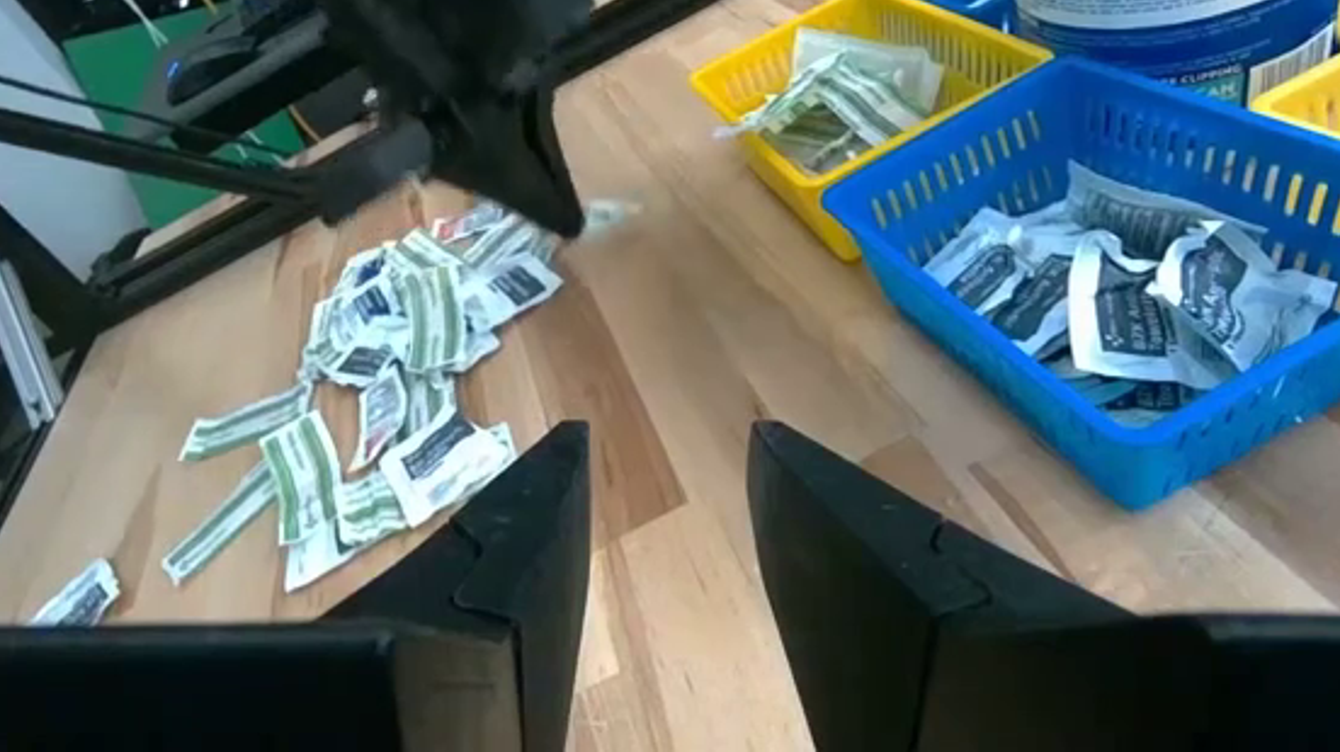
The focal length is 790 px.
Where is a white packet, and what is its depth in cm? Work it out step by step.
Location: (1132, 343)
Edges: (1075, 364), (1160, 303)
Size in pixels = sqrt((1160 - 1075)^2 + (364 - 303)^2) = 105 px
True size: about 3.1 cm
Depth = focal length * true size / size in pixels = 790 * 3.1 / 105 = 23.3 cm
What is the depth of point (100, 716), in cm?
3.5
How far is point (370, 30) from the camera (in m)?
0.321
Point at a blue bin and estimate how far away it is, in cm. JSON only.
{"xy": [1154, 134], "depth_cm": 27.1}
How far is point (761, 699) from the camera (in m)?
0.230
